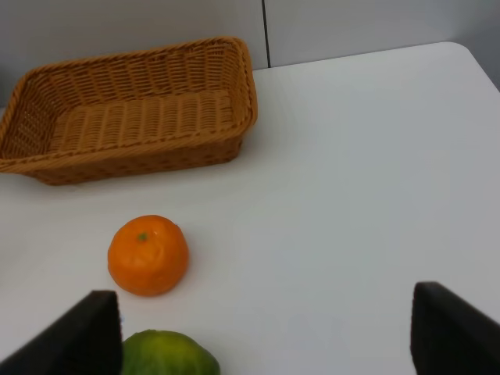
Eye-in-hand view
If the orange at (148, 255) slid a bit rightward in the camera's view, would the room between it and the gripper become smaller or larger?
smaller
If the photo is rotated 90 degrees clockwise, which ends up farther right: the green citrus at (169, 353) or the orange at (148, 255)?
the orange
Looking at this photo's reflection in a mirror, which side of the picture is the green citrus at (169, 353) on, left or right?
right
